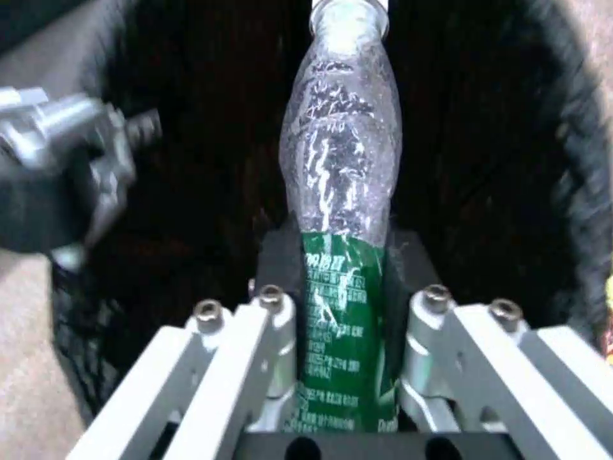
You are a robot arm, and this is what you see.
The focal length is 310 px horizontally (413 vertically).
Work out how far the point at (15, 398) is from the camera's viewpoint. about 17.3 inches
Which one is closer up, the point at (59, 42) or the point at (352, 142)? the point at (352, 142)
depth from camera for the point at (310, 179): about 4.6 inches
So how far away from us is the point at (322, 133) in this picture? about 4.7 inches
